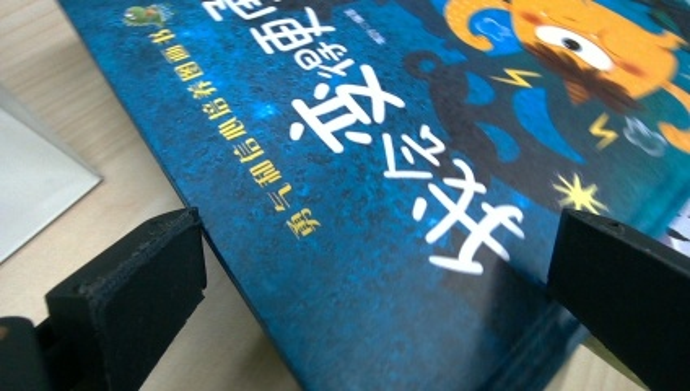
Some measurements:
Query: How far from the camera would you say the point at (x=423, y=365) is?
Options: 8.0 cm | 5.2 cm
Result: 8.0 cm
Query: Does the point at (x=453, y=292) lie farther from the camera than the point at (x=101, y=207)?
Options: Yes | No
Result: No
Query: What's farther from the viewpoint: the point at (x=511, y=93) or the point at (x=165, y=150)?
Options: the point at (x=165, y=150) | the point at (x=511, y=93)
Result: the point at (x=511, y=93)
